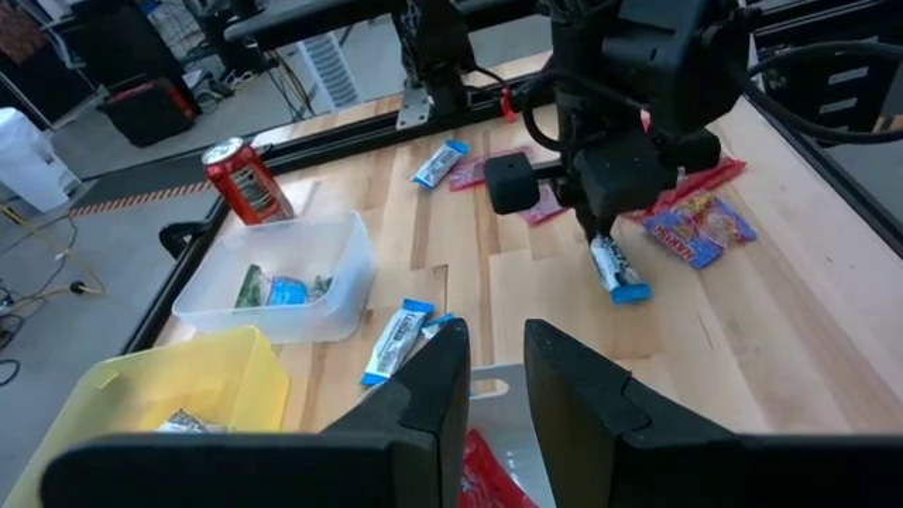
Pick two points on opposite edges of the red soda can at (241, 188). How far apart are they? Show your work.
True size: about 6.6 cm
Endpoints: (225, 201), (268, 169)
Size in the image = sqrt((268 - 225)^2 + (201 - 169)^2) = 54 px
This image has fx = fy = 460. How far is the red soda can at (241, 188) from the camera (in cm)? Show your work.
Depth = focal length * true size / size in the image = 460 * 6.6 / 54 = 56.2 cm
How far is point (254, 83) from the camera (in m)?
4.006
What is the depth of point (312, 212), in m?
0.634
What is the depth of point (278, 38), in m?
0.961
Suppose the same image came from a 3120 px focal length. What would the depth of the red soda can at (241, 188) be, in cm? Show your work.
Depth = focal length * true size / size in the image = 3120 * 6.6 / 54 = 381.3 cm
